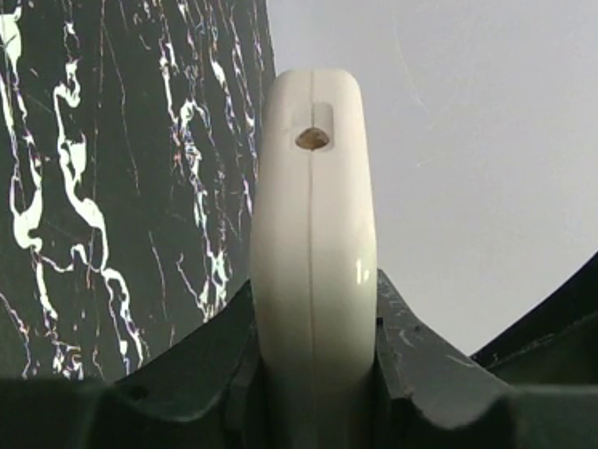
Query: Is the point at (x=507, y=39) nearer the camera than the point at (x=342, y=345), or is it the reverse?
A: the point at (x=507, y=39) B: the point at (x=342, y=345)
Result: B: the point at (x=342, y=345)
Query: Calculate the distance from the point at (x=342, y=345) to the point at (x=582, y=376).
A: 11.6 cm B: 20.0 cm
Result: A: 11.6 cm
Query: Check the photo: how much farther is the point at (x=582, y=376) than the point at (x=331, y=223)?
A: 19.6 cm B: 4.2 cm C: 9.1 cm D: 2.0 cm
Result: C: 9.1 cm
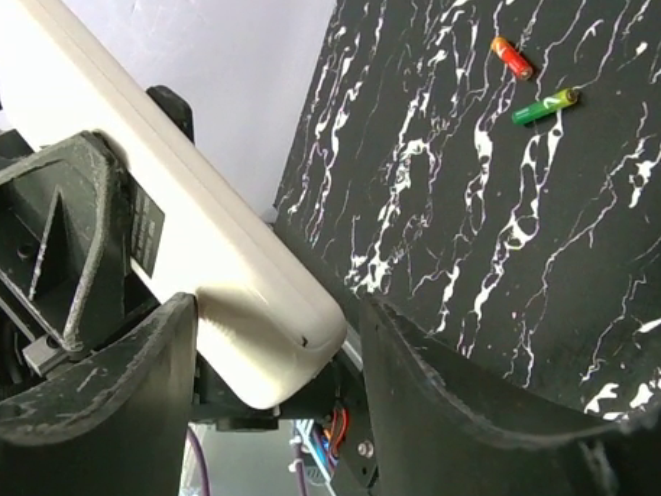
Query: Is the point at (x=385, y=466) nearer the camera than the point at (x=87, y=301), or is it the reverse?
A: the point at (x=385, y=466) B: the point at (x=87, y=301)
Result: A: the point at (x=385, y=466)
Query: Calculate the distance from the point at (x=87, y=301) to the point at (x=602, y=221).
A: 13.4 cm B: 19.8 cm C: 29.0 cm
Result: C: 29.0 cm
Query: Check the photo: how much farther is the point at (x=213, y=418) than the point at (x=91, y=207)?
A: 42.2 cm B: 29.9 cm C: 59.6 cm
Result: B: 29.9 cm
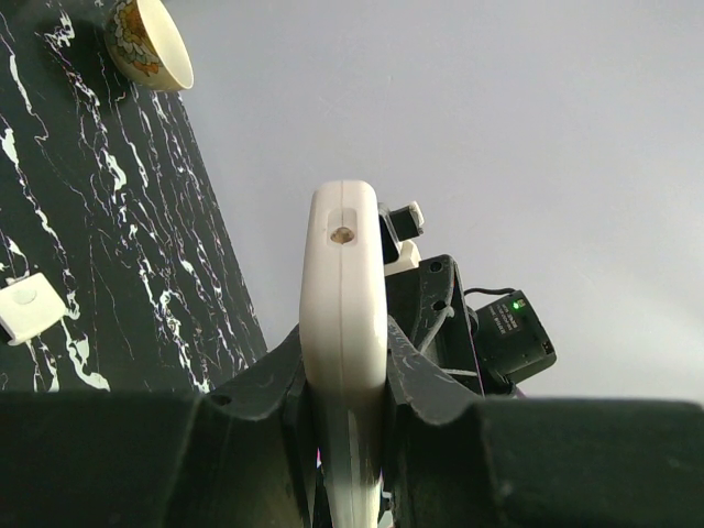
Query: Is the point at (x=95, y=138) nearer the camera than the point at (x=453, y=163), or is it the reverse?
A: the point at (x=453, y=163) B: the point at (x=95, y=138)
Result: B: the point at (x=95, y=138)
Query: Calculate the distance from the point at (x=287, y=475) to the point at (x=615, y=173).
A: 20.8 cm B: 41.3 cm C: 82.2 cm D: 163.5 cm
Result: C: 82.2 cm
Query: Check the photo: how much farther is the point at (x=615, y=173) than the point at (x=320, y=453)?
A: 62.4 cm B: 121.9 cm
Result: A: 62.4 cm
